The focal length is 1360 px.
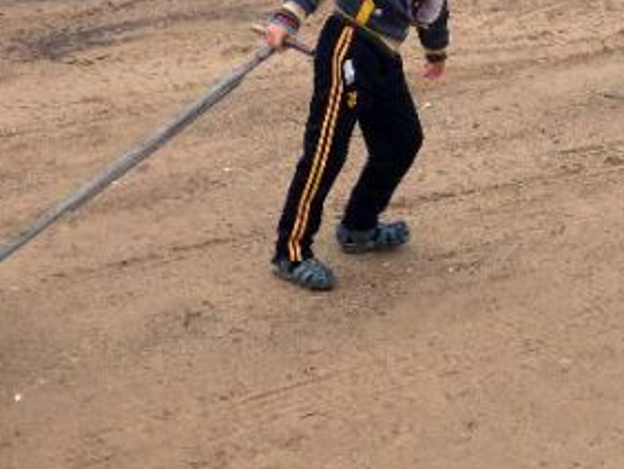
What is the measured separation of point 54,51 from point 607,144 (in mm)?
2901

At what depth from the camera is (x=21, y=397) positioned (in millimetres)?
4162

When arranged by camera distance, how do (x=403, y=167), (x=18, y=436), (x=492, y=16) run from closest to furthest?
(x=18, y=436) < (x=403, y=167) < (x=492, y=16)

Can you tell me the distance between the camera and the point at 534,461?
404 cm

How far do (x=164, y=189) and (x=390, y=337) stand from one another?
1.41 meters

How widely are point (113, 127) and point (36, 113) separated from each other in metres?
0.39

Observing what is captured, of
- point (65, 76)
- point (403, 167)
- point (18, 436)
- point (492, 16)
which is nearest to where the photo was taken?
point (18, 436)

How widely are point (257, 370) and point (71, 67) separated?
2.99 meters

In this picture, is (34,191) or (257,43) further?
(257,43)

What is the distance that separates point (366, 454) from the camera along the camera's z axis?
4.02m

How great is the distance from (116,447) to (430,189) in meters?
2.32

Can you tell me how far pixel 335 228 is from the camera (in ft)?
17.9

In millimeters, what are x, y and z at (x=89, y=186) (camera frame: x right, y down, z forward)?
(-670, -143, 4075)

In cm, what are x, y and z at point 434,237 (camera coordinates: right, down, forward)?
(48, 1, 542)

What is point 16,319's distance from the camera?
459 cm

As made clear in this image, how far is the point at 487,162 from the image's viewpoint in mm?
6152

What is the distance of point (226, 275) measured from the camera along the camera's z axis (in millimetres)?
4993

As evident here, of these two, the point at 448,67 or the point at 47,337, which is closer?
the point at 47,337

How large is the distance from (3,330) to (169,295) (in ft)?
2.02

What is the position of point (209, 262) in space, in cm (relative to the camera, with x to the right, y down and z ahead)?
(-38, 10, 508)

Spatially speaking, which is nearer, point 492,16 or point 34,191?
point 34,191

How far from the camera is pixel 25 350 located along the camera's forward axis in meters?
4.40

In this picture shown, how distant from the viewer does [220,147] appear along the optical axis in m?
6.09
